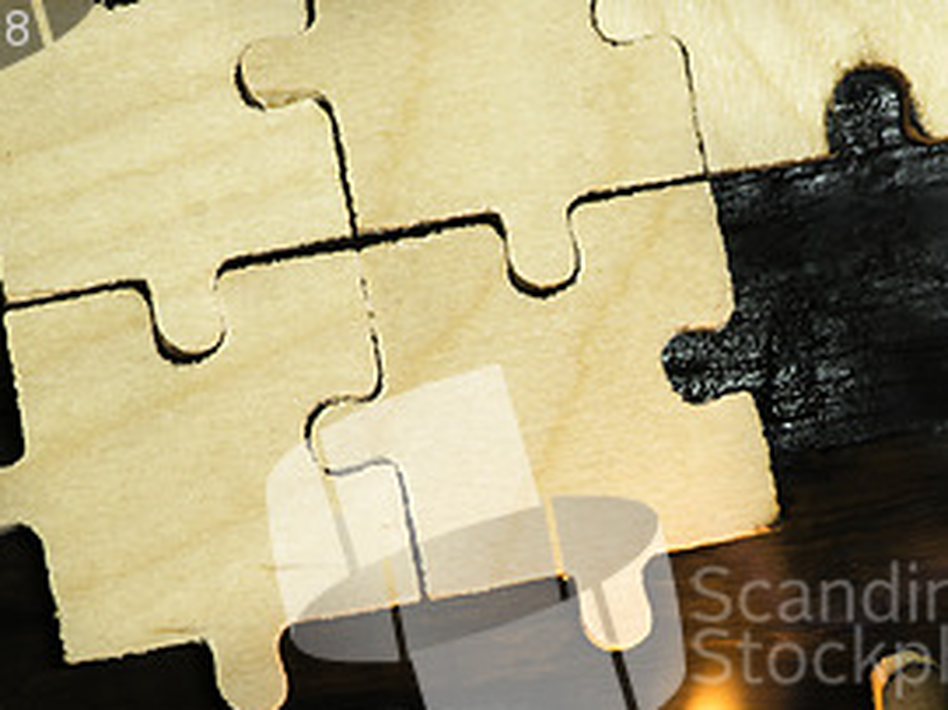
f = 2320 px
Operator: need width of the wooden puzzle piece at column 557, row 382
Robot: Probably around 48 millimeters.
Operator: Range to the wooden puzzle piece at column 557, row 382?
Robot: Roughly 259 millimeters.
